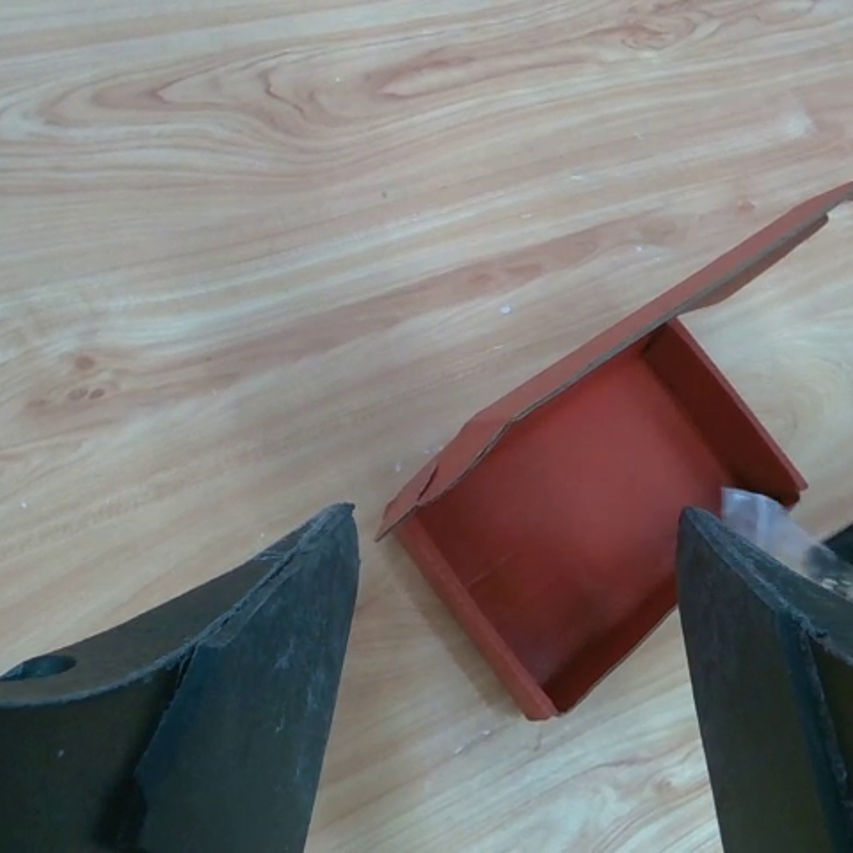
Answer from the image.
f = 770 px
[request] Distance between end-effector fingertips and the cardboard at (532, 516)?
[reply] 12.0 centimetres.
